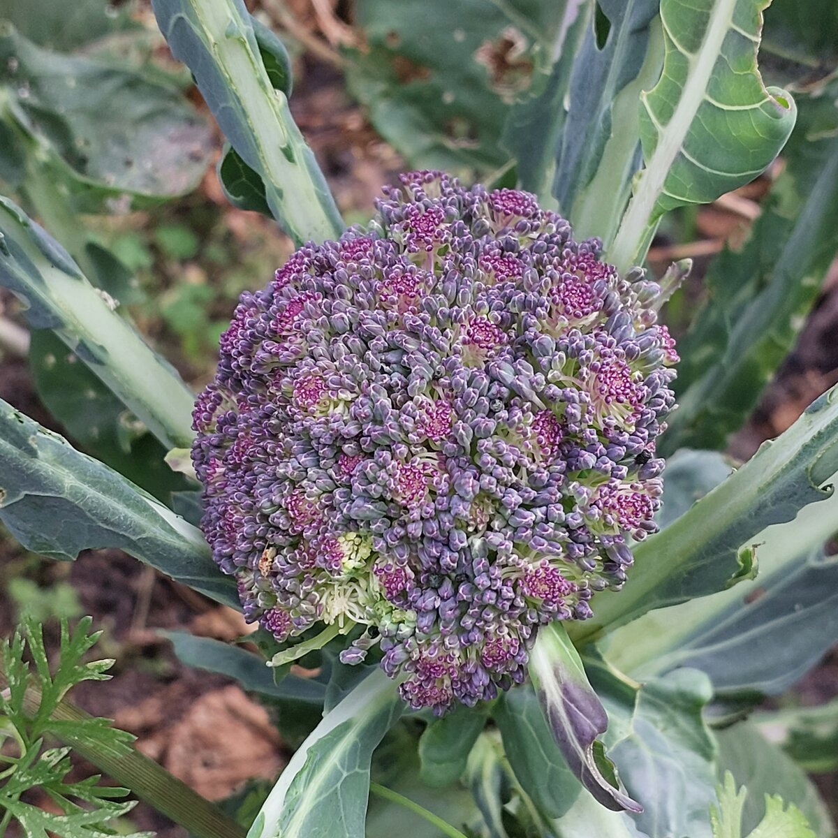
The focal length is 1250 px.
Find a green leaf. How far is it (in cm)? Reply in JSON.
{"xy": [575, 715], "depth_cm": 28.8}
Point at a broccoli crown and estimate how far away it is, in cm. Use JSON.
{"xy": [436, 436], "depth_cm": 30.0}
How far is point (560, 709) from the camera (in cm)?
29.3
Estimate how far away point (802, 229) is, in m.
0.406
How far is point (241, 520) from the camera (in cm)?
31.3
